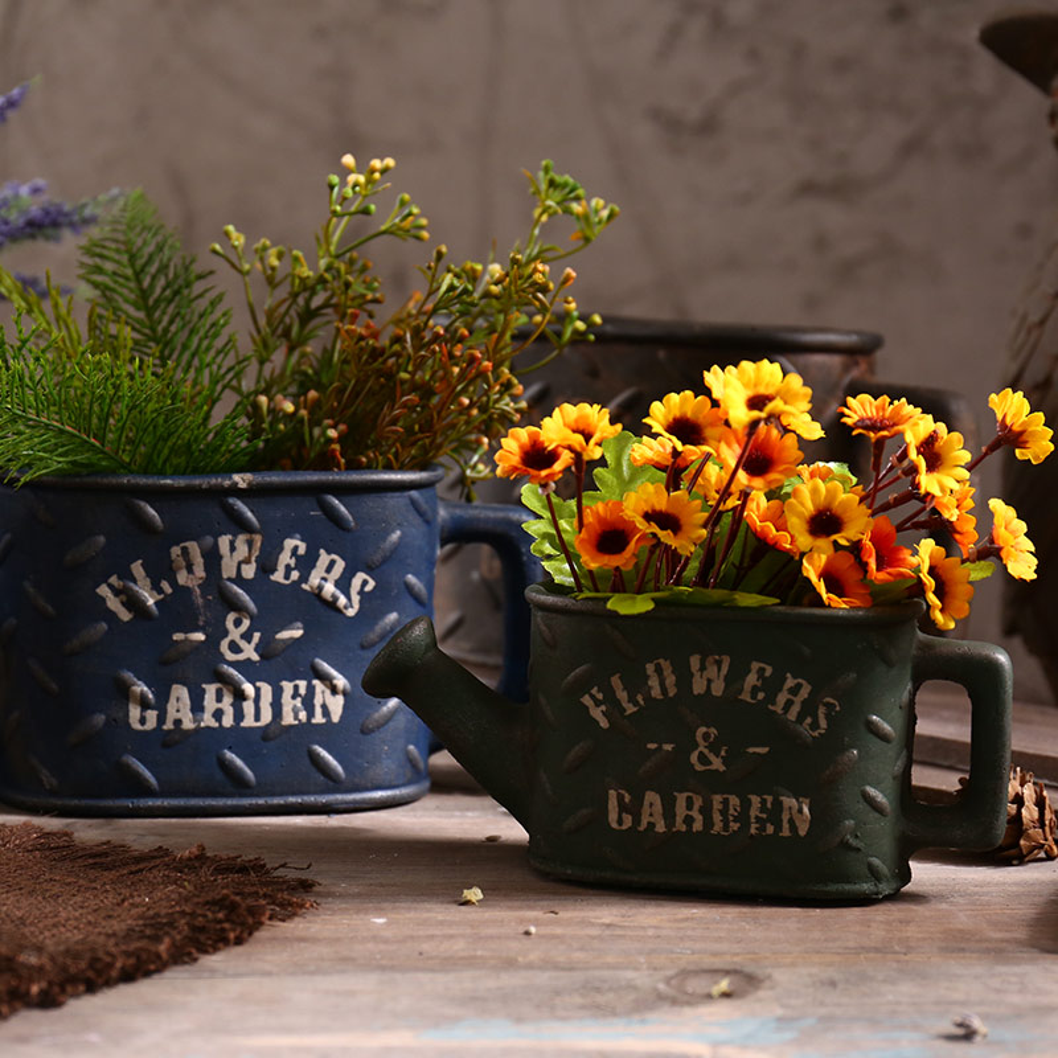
Does the green fern-like foliage at x=160, y=296 appear closer to the camera than the watering can handle at x=983, y=746 in this picture? Nope
Depth of the artificial flower bouquet from the viewer? Answer in a sentence. As far as I can tell, the artificial flower bouquet is 802 millimetres from the camera.
The dark metal pot in background at x=628, y=397 and the green watering can planter at x=717, y=745: which of them is farther from the lens? Answer in a sentence. Between the dark metal pot in background at x=628, y=397 and the green watering can planter at x=717, y=745, the greater distance from the camera belongs to the dark metal pot in background.
Please tell me the depth of point x=741, y=812 as seen from the camera. Answer in a sentence. The image puts point x=741, y=812 at a depth of 783 millimetres.
What is the depth value of point x=106, y=452? Answer in a sentence. Measured from the camera, point x=106, y=452 is 852 millimetres away.
Distance of the green fern-like foliage at x=160, y=296 relative to the artificial flower bouquet at x=766, y=499? Answer in a sentence. The distance of the artificial flower bouquet at x=766, y=499 from the green fern-like foliage at x=160, y=296 is about 261 millimetres.
How far off is point x=327, y=700 from whoever took this picture? Answer in a sentence. Point x=327, y=700 sits 876 millimetres from the camera.
